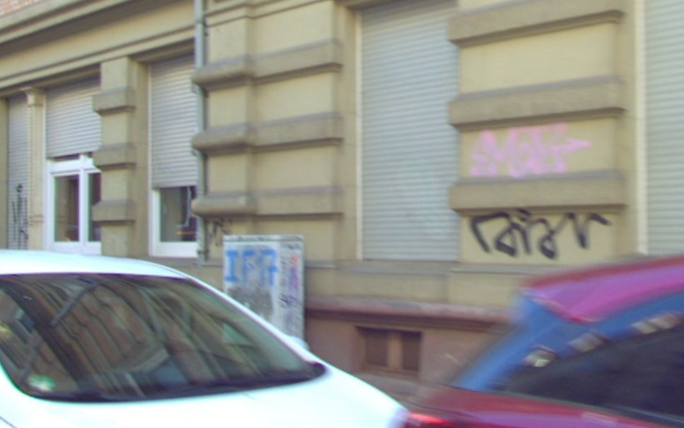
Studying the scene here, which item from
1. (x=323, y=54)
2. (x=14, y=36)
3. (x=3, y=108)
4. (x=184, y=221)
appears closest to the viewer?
(x=323, y=54)

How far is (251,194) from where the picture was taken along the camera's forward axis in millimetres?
8727

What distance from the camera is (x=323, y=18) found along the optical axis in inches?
321

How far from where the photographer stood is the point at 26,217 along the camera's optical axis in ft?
42.4

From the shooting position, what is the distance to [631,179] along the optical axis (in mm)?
6048

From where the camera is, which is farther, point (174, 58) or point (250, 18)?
point (174, 58)

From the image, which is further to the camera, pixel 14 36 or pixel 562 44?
pixel 14 36

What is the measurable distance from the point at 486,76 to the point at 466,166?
0.70 metres

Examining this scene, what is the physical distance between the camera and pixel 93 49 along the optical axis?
1119cm

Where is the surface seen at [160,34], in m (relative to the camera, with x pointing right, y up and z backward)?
(-2.04, 1.98, -10.09)

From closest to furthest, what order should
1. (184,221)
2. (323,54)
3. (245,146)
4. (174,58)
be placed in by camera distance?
(323,54) < (245,146) < (174,58) < (184,221)

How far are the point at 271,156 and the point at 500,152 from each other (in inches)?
105

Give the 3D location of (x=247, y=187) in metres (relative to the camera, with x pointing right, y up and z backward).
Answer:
(-0.93, 0.26, -8.76)

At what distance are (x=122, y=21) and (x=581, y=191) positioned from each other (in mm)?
6591

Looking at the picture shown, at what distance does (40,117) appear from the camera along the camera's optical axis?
1260cm

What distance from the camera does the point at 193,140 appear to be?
9468mm

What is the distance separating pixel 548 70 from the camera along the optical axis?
649 centimetres

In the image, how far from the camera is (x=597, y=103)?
6125 mm

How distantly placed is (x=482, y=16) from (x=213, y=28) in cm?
339

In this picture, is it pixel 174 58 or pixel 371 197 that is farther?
pixel 174 58

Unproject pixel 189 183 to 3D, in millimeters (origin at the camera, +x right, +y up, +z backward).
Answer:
(-1744, 335, -10272)

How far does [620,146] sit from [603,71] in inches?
21.4

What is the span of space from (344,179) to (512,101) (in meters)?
2.01
